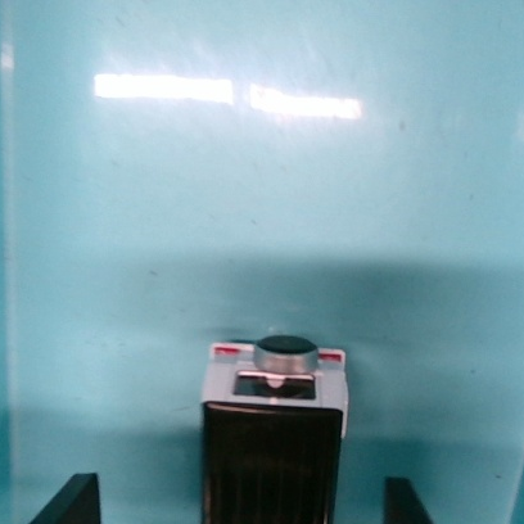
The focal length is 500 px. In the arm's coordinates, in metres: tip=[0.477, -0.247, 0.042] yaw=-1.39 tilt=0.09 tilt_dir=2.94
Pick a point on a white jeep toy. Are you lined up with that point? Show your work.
White jeep toy: at (271, 495)
Where the gripper would land: (246, 491)
Offset right in the image: about 0.008 m
Offset up in the image: about 0.001 m
Image right, in the arm's axes = (cos(yaw), sin(yaw)) = (cos(-1.39), sin(-1.39)) = (0.180, -0.984)
Image up, in the arm's axes = (-sin(yaw), cos(yaw)) = (0.984, 0.180)
Move = offset right * image right + offset up * image up = 0.008 * (0.180, -0.984) + 0.001 * (0.984, 0.180) = (0.002, -0.008) m
Goal = tip + move = (0.477, -0.247) + (0.002, -0.008) = (0.479, -0.255) m
Distance to move = sqrt(0.002^2 + (-0.008)^2) = 0.008 m
Lined up (within 0.02 m)? 0.008 < 0.02, so yes
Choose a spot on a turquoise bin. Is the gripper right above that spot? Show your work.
Turquoise bin: at (288, 193)
Where the gripper would land: (246, 491)
Offset right in the image: about 0.014 m
Offset up in the image: about 0.097 m
Image right, in the arm's axes = (cos(yaw), sin(yaw)) = (cos(-1.39), sin(-1.39)) = (0.180, -0.984)
Image up, in the arm's axes = (-sin(yaw), cos(yaw)) = (0.984, 0.180)
Move = offset right * image right + offset up * image up = 0.014 * (0.180, -0.984) + 0.097 * (0.984, 0.180) = (0.098, 0.004) m
Goal = tip + move = (0.477, -0.247) + (0.098, 0.004) = (0.575, -0.243) m
Distance to move = sqrt(0.098^2 + 0.004^2) = 0.098 m
Lined up (within 0.02 m)? 0.098 >= 0.02, so no
